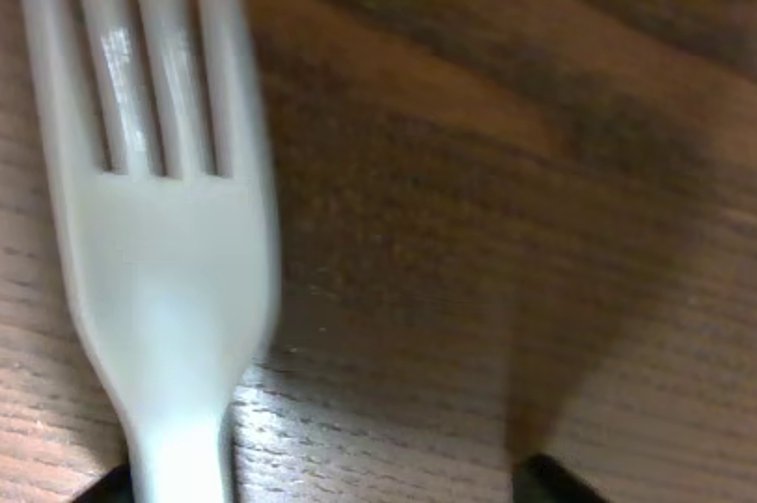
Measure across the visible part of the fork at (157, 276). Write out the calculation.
Actual size ≈ 2.8 cm
Edges: (67, 290), (277, 258)
Size in the image = √((277 − 67)² + (290 − 258)²) = 212 px
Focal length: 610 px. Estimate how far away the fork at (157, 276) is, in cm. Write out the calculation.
Distance from the camera = focal length × actual size / size in the image = 610 × 2.8 / 212 = 8.1 cm
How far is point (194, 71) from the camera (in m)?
0.07
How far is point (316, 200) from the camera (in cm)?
8.0
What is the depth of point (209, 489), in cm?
9.5
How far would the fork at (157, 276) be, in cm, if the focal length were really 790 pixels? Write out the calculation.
Distance from the camera = focal length × actual size / size in the image = 790 × 2.8 / 212 = 10.4 cm
